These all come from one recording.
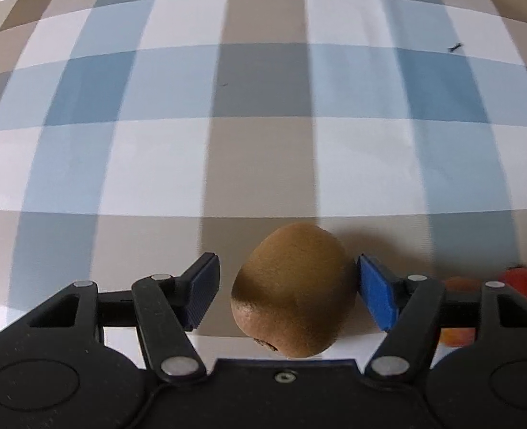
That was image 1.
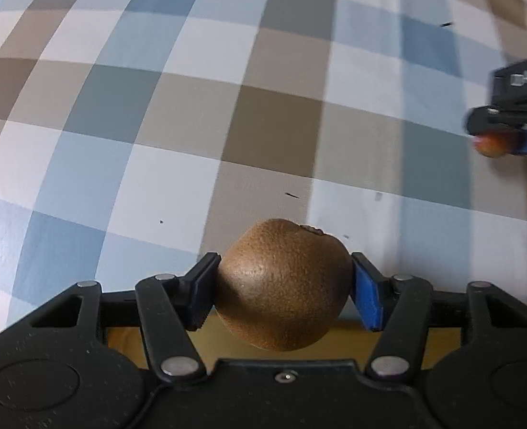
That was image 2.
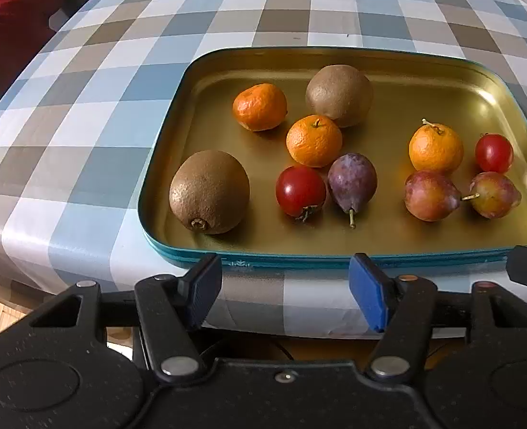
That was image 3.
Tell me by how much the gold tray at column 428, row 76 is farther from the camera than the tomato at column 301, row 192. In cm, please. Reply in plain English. Measured from the camera, the gold tray at column 428, row 76 sits behind the tomato at column 301, row 192 by 7.8 centimeters.
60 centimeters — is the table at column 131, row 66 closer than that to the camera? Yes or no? yes
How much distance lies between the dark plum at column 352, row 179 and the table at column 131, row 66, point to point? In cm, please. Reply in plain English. A straight line from the dark plum at column 352, row 179 to the table at column 131, row 66 would be 30.6 centimeters long.
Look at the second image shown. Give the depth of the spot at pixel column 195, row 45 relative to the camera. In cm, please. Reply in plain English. In camera coordinates, the spot at pixel column 195, row 45 has a depth of 26.8 centimeters.
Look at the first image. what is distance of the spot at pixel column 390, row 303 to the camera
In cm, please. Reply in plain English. The distance from the camera to the spot at pixel column 390, row 303 is 10.5 centimeters.
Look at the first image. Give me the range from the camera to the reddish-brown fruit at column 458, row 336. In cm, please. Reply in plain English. The z-distance from the camera to the reddish-brown fruit at column 458, row 336 is 15.0 centimeters.
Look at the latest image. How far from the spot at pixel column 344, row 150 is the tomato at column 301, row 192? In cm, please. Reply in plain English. Straight-line distance, the tomato at column 301, row 192 to the spot at pixel column 344, row 150: 7.5 centimeters.
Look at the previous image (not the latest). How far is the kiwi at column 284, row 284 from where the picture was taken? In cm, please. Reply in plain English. The distance from the camera to the kiwi at column 284, row 284 comes out to 12.1 centimeters.
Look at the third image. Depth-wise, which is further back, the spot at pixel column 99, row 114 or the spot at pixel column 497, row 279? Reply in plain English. In terms of distance to the camera, between the spot at pixel column 99, row 114 and the spot at pixel column 497, row 279 the larger belongs to the spot at pixel column 99, row 114.
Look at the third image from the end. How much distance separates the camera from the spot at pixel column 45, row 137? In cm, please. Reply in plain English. As far as I can tell, the spot at pixel column 45, row 137 is 21.9 centimeters from the camera.
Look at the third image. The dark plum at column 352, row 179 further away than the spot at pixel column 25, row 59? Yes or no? no
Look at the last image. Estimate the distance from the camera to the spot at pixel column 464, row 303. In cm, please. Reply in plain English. The distance from the camera to the spot at pixel column 464, row 303 is 9.1 centimeters.
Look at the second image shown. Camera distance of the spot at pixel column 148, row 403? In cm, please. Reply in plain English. From where the picture was taken, the spot at pixel column 148, row 403 is about 5.4 centimeters away.
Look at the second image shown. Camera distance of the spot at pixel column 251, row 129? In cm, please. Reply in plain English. The distance between the lens and the spot at pixel column 251, row 129 is 25.1 centimeters.
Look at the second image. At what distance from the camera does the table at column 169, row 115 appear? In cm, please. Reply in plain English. The table at column 169, row 115 appears at a camera distance of 25.0 centimeters.
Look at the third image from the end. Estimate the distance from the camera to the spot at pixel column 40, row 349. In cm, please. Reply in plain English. The camera sees the spot at pixel column 40, row 349 at a depth of 6.2 centimeters.
